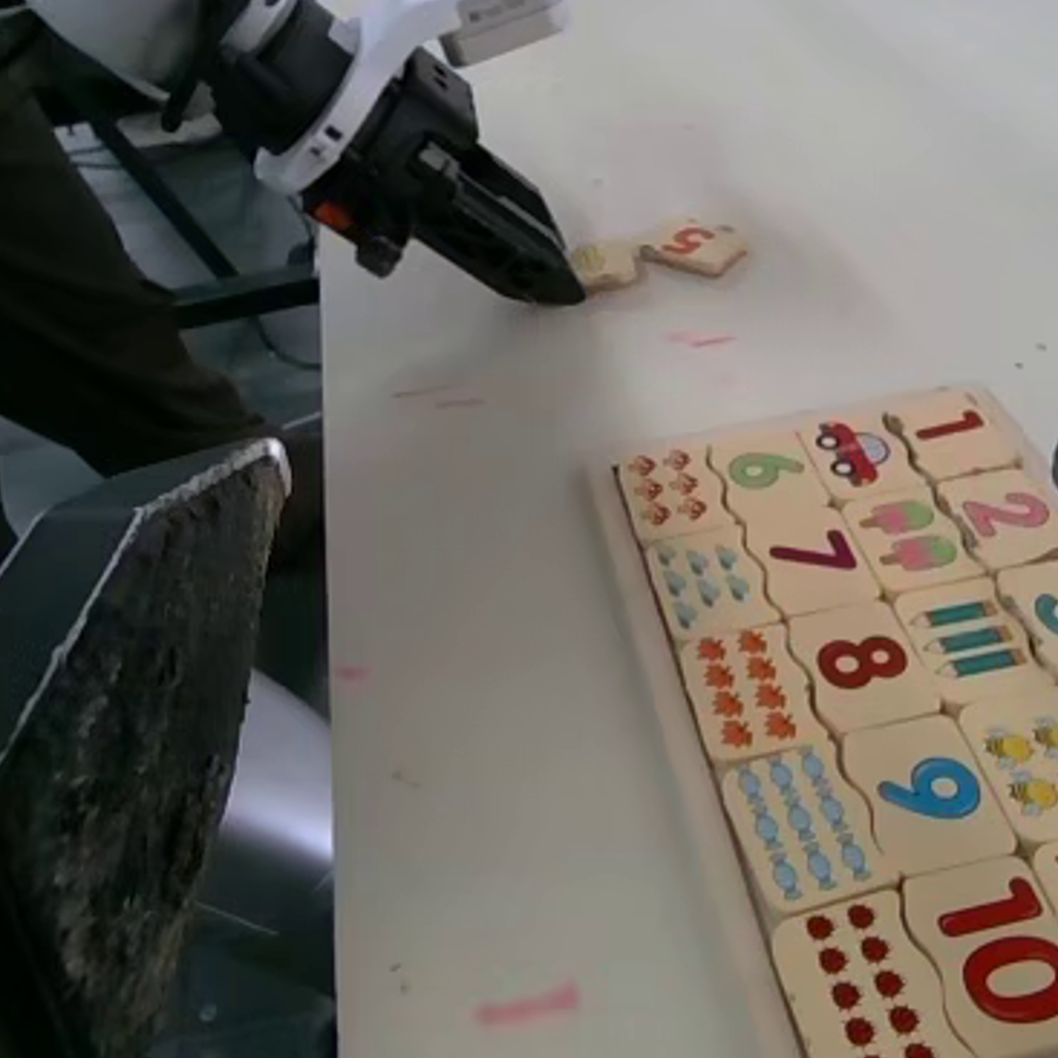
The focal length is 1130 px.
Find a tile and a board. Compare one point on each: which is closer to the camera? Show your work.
Tile: pixel (860, 984), depth ≈ 21.5 cm
Board: pixel (846, 454), depth ≈ 33.2 cm
Depths: 21.5 < 33.2
Answer: tile
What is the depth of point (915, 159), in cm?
48.1
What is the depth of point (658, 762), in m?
0.263
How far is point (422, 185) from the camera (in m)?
0.373
